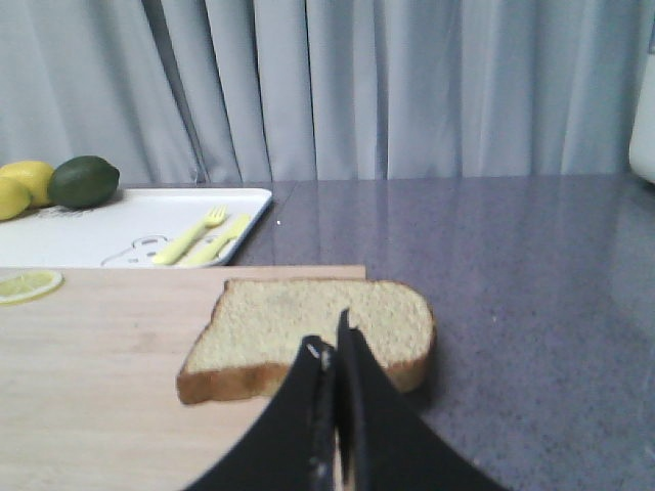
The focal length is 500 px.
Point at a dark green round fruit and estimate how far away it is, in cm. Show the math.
Position in the image: (85, 181)
Edges: (83, 155), (83, 208)
Size in the image = 208 - 155 = 53 px
Real size ≈ 6.9 cm
Distance = focal length * real size / size in the image = 500 * 6.9 / 53 = 65.1 cm
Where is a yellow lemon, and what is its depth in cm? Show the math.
Position in the image: (14, 194)
Edges: (15, 181), (15, 216)
Size in the image = 216 - 181 = 35 px
Real size ≈ 4.3 cm
Distance = focal length * real size / size in the image = 500 * 4.3 / 35 = 61.4 cm
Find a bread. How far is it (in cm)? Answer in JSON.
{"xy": [239, 358], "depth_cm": 28.0}
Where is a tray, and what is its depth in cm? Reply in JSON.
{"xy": [119, 234], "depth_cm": 57.6}
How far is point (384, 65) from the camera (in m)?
0.712
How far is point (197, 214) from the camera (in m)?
0.634
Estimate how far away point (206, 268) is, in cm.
43.9
